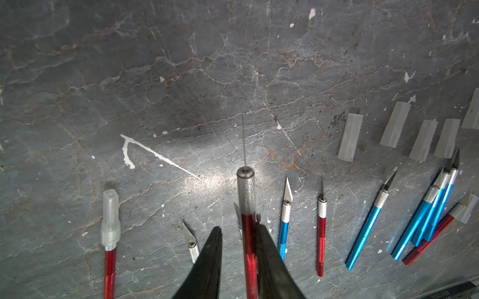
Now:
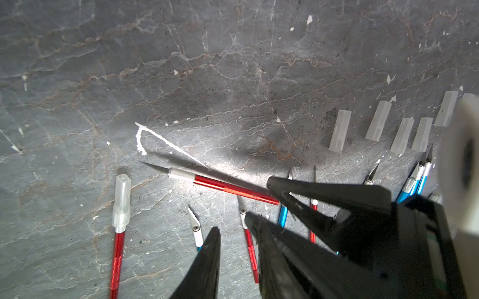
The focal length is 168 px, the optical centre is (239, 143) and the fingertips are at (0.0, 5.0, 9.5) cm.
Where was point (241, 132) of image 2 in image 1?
[238, 142]
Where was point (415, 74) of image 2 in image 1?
[438, 70]
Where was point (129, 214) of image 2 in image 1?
[118, 230]
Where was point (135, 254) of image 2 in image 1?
[129, 271]
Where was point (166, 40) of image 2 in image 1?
[149, 44]
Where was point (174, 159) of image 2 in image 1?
[165, 172]
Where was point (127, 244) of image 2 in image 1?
[119, 261]
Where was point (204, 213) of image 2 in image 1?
[200, 228]
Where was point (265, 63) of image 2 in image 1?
[262, 64]
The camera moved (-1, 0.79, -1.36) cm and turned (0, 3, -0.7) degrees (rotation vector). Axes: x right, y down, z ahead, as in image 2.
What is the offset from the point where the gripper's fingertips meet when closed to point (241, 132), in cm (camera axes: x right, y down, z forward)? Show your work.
In image 1: (238, 142)
Lens distortion: small
Corrected for the turn = (238, 142) rotated by (0, -3, 0.7) degrees = (229, 142)
Parallax in x = 229 - 241 = -12 px
Pixels from centre = 229 - 239 = -10 px
Depth = (focal length * move right - pixels from centre * move ahead) / parallax = (168 * (-1) - (-10) * (-1.36)) / (-12) = (-168 - 13.6) / (-12) = -181.6 / (-12) = 15.1 cm
Right of the camera = (x - centre x) * depth / focal length = (241 - 239) * 15.1 / 168 = 0.2 cm
Down from the camera = (y - centre y) * depth / focal length = (132 - 143) * 15.1 / 168 = -1.0 cm
From the fingertips = (right, down, depth) - fingertips = (0.2, -1.0, 15.1) - (0.0, 5.0, 9.5) = (0.2, -6.0, 5.6) cm
Between the fingers? no
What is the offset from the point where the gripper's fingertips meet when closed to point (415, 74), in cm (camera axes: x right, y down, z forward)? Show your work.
In image 1: (438, 70)
Lens distortion: small
Corrected for the turn = (438, 70) rotated by (0, -3, 0.7) degrees = (419, 76)
Parallax in x = 419 - 415 = 4 px, too small to triangulate
Estimated depth ~ 17.8 cm
Right of the camera ~ 18.8 cm
Down from the camera ~ -6.8 cm
From the fingertips = (right, down, depth) - fingertips = (18.8, -6.8, 17.8) - (0.0, 5.0, 9.5) = (18.8, -11.8, 8.3) cm
Between the fingers? no
